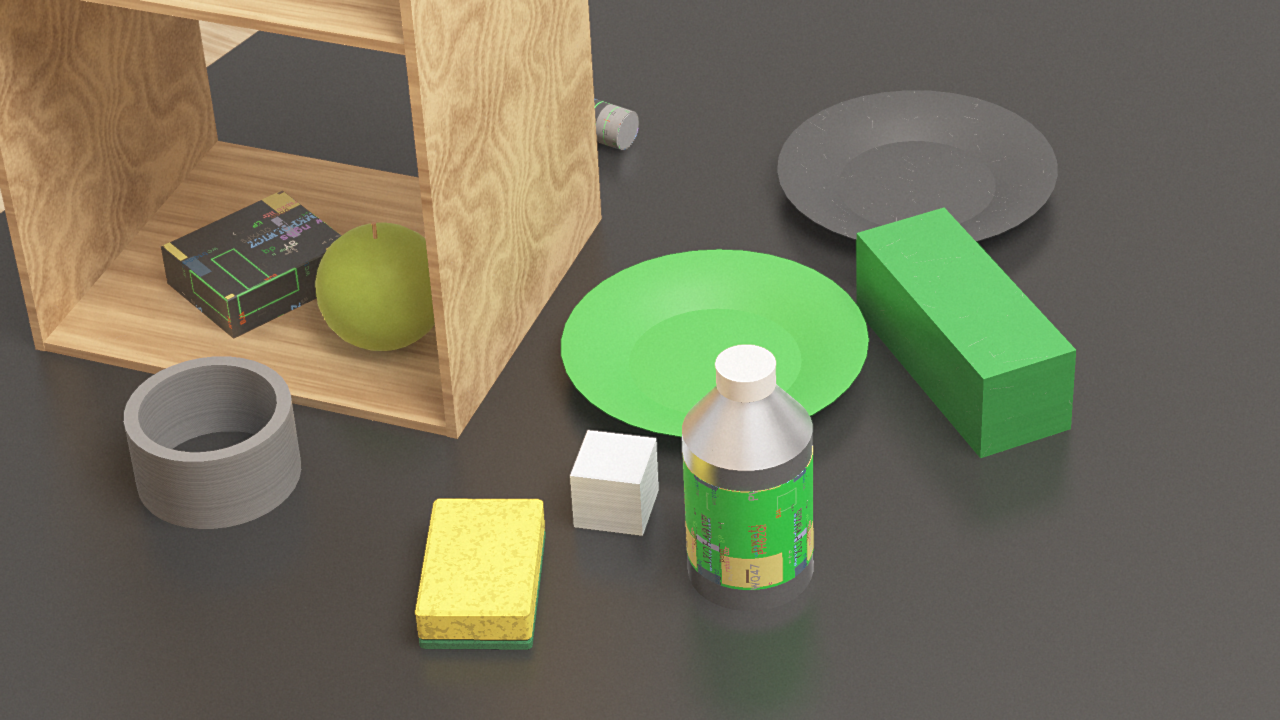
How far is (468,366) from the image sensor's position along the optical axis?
1587mm

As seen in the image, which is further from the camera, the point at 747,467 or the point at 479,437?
the point at 479,437

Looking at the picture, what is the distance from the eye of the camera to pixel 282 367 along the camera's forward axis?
1.640 metres

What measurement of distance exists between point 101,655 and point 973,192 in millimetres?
622

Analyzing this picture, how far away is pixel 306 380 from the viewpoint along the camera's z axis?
5.344ft

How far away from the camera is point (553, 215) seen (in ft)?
5.484

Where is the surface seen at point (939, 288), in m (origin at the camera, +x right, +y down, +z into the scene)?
(0.169, -0.040, 1.590)

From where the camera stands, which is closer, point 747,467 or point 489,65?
point 747,467

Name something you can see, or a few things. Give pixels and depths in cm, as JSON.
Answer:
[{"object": "sponge", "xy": [481, 574], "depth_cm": 146.2}, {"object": "cube", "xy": [614, 483], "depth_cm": 150.0}]

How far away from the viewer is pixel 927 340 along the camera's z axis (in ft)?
5.190

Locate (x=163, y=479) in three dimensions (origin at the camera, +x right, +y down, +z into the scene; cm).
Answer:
(-25.7, 6.5, 152.4)

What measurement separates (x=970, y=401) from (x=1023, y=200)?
22.1 centimetres

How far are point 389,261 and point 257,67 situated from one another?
1.172 feet

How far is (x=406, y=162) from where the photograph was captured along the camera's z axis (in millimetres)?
1813

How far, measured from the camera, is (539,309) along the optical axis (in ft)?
5.510

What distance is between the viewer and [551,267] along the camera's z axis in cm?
168.5

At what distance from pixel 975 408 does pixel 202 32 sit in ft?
6.596

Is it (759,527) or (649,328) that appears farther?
(649,328)
